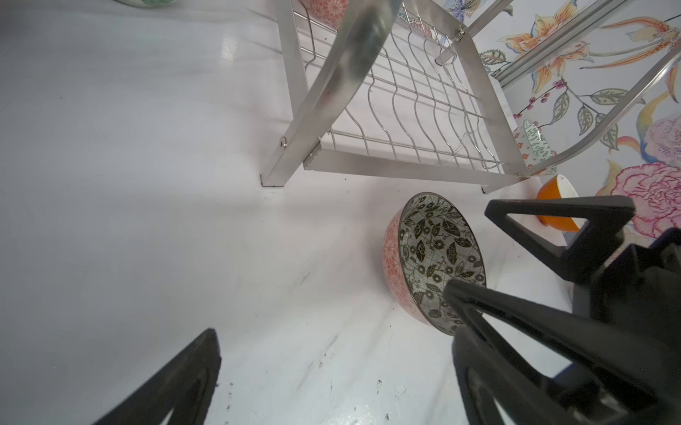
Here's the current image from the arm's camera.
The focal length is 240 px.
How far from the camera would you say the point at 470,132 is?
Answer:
Approx. 445 mm
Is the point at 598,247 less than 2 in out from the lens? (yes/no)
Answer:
No
